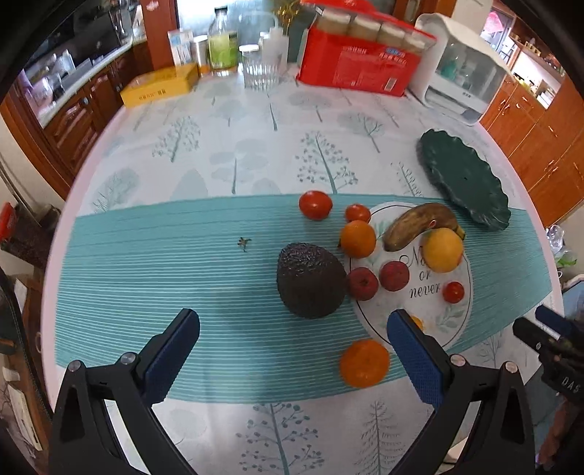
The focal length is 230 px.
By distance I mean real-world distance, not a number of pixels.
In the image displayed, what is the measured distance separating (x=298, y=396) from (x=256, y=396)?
3.9 centimetres

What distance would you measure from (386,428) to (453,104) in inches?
29.54

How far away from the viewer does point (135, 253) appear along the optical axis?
22.3 cm

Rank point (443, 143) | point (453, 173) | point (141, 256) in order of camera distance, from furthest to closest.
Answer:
point (443, 143)
point (453, 173)
point (141, 256)

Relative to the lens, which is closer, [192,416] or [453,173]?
[192,416]

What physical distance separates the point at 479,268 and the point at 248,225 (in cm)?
34.3

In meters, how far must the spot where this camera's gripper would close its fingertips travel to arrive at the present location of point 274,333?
0.089

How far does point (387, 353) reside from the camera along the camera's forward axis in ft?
0.577

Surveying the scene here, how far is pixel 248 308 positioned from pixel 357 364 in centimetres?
11.6

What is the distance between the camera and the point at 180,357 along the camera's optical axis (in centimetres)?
8.6

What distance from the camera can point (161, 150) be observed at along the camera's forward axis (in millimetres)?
294

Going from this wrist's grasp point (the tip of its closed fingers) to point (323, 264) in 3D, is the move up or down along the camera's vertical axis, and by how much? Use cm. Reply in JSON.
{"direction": "up", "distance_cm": 2.1}

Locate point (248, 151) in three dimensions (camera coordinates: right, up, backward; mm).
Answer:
(-62, 139, -300)

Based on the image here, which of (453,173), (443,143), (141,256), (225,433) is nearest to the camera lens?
(225,433)

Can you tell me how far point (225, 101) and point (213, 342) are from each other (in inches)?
16.47

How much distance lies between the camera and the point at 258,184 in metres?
0.275

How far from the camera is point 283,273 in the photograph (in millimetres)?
183

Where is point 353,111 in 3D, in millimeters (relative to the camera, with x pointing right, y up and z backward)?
(124, 268, -374)

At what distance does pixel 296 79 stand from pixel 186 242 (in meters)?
0.451

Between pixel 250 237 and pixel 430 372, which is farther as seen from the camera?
pixel 250 237

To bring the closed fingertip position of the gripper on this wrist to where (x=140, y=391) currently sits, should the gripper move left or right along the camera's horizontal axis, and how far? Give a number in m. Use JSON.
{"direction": "left", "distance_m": 0.051}

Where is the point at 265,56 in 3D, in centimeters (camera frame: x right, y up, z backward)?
(-5.6, 42.4, -36.3)

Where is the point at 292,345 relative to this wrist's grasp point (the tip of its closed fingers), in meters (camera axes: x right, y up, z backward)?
(0.002, -0.058, -0.070)

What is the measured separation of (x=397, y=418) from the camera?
170mm

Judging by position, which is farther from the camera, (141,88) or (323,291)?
(141,88)

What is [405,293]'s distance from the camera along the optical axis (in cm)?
23.0

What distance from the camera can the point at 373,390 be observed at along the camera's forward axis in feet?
0.606
